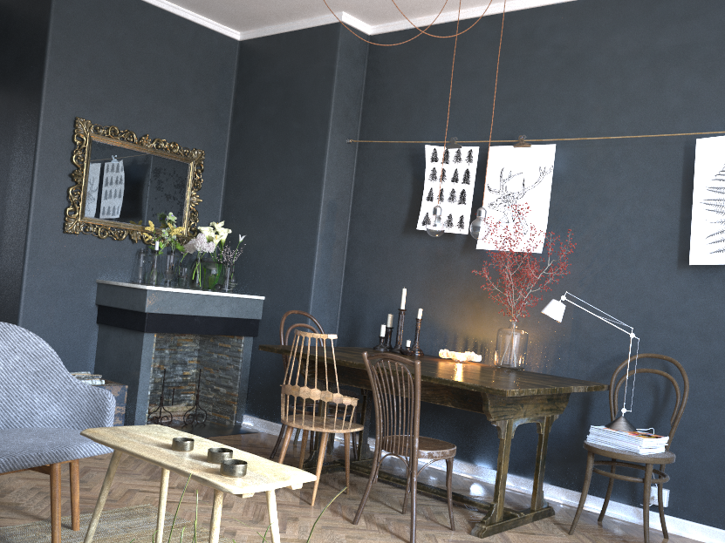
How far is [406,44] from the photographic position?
5476 mm

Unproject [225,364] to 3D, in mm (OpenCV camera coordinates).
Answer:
(-1023, 699, 5803)

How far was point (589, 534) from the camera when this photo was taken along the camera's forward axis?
3.74 m

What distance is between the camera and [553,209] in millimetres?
4596

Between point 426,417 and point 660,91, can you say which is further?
point 426,417

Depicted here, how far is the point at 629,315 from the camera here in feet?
13.9

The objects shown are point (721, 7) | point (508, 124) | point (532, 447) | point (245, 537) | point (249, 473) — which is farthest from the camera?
point (508, 124)

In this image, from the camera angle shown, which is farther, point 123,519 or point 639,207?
point 639,207

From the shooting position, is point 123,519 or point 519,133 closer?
point 123,519

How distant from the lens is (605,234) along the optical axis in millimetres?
4368

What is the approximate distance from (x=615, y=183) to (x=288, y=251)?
7.78 ft

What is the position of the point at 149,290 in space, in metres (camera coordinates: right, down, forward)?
(-1.37, 0.13, 5.03)

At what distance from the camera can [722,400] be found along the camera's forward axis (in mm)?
3858

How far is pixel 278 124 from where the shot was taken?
229 inches

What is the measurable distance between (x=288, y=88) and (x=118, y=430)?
3.79 m

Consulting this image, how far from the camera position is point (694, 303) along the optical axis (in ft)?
13.1

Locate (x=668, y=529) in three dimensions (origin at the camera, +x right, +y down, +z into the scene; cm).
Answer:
(160, 135, 393)

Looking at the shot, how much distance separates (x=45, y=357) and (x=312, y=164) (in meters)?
2.83

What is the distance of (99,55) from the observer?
5342 millimetres

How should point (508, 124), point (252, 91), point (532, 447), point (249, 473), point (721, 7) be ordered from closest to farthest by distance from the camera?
point (249, 473) < point (721, 7) < point (532, 447) < point (508, 124) < point (252, 91)

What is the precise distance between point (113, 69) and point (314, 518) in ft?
11.4

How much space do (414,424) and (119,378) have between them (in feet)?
8.59

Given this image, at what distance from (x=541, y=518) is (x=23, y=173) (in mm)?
3866
